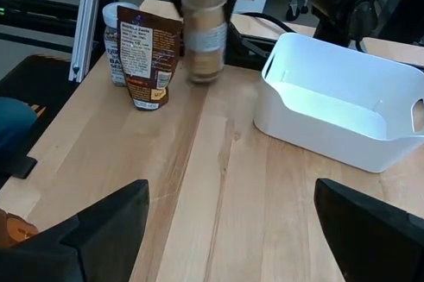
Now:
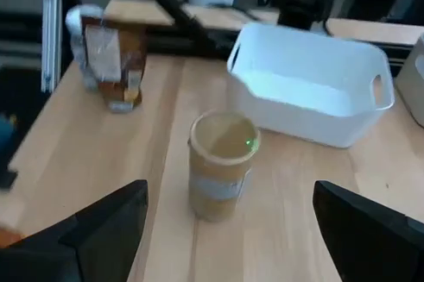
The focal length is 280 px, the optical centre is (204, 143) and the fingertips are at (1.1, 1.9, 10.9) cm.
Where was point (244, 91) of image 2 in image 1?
[276, 102]
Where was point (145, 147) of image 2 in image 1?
[167, 148]
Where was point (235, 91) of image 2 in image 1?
[266, 101]
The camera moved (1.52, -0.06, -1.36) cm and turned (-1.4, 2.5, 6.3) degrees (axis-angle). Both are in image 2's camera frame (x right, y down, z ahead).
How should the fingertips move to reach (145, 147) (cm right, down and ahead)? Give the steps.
In image 1: (167, 148)
Lens distortion: small
With the camera's turn undone = (167, 148) rotated by (1.4, -2.5, -6.3) degrees = (155, 146)
Shift in x = 155 − 145 = 10 px
Pixels from centre = 155 − 204 = -49 px
Depth = (focal length × move right − pixels from centre × move ahead) / shift = (280 × 1.52 − (-49) × (-1.36)) / 10 = (425.6 − 66.64) / 10 = 358.96 / 10 = 35.9 cm
Right of the camera = (x − centre x) × depth / focal length = (145 − 204) × 35.9 / 280 = -7.6 cm
Down from the camera = (y − centre y) × depth / focal length = (147 − 143) × 35.9 / 280 = 0.5 cm
From the fingertips = (right, down, depth) − fingertips = (-7.6, 0.5, 35.9) − (1.1, 1.9, 10.9) = (-8.7, -1.4, 25.0) cm
Between the fingers? no
